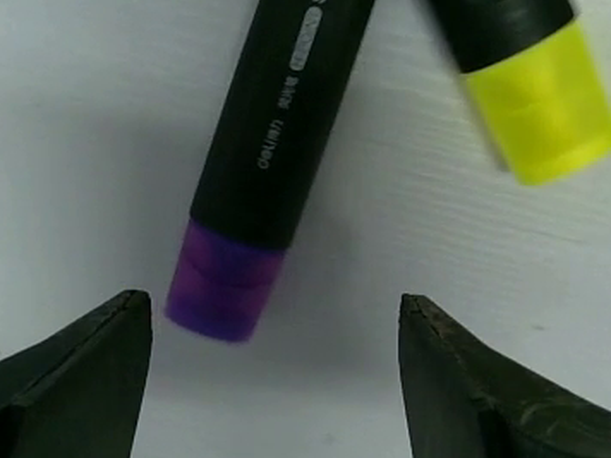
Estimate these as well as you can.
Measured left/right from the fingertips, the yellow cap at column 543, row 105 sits 5.9 cm to the right.
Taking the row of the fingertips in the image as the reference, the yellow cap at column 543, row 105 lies above it.
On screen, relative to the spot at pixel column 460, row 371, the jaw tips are higher.
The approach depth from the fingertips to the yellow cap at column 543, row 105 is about 3.4 cm.
